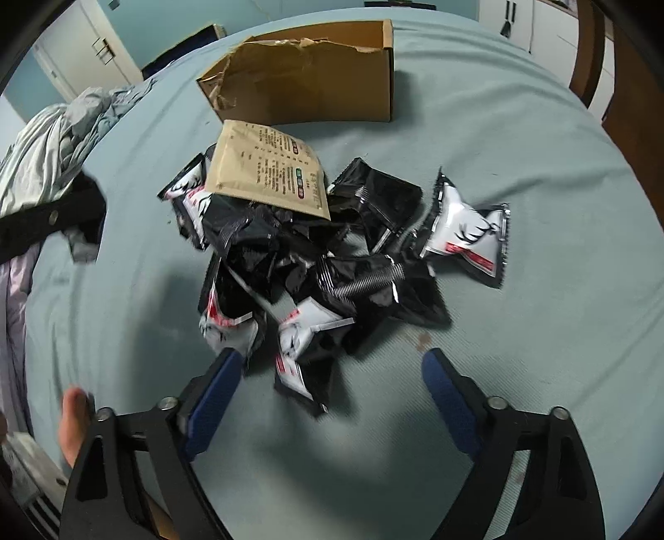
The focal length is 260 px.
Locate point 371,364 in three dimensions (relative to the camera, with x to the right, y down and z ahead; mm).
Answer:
(23, 46, 137)

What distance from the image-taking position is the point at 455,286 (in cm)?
14.1

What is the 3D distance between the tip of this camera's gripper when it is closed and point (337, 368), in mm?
16

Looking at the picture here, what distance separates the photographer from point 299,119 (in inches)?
8.12

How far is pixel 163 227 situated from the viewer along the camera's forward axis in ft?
0.645

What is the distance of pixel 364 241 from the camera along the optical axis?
0.160m

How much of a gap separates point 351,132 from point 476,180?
0.367ft

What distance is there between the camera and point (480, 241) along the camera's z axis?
0.397 ft

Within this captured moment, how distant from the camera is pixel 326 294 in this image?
0.132 meters

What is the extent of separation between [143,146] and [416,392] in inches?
17.54

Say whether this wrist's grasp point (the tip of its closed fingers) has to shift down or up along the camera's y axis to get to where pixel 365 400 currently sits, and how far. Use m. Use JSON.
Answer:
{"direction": "down", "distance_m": 0.029}

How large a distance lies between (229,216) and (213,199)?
0.020 metres

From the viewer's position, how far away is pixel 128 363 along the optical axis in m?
0.159

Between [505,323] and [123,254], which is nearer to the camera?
[505,323]

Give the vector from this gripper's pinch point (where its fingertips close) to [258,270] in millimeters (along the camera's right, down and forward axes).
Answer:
(-41, -43, 10)

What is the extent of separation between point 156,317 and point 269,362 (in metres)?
0.104

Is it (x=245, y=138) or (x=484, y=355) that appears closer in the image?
(x=484, y=355)

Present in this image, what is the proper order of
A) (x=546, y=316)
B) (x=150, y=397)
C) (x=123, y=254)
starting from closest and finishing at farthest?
(x=546, y=316) < (x=150, y=397) < (x=123, y=254)

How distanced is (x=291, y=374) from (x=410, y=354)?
6.6 centimetres

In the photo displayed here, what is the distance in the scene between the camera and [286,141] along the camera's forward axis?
0.554 ft

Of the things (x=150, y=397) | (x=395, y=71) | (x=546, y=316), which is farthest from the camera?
(x=395, y=71)

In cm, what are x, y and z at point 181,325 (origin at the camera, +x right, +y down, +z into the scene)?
(-10.8, 3.2, 16.2)

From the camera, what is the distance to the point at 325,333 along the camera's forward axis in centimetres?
11.5

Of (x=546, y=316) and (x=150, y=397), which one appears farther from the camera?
(x=150, y=397)

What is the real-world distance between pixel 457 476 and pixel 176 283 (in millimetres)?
235

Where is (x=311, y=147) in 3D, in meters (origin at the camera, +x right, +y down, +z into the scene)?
(-0.016, -0.111, 0.192)

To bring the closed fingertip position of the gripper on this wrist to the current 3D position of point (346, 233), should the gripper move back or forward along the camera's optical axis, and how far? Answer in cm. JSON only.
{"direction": "forward", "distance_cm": 2.9}
